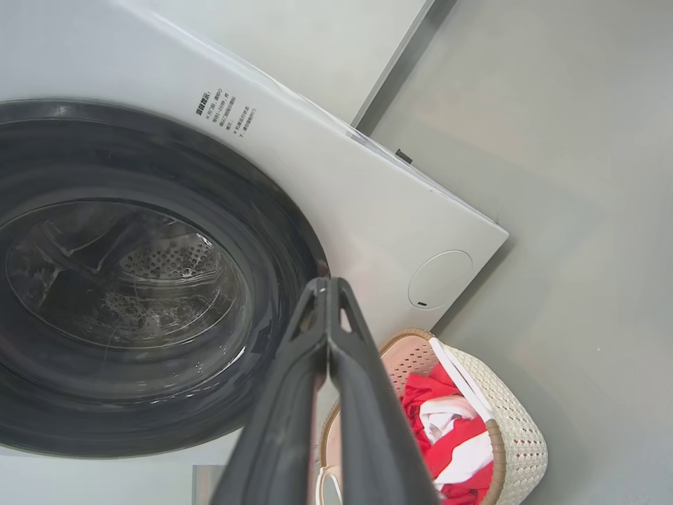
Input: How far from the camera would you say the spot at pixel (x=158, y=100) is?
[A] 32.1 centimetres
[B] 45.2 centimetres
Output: A
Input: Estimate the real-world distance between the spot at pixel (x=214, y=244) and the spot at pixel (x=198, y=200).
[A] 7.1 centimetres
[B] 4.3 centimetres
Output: A
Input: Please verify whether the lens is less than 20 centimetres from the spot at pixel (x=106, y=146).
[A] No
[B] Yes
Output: A
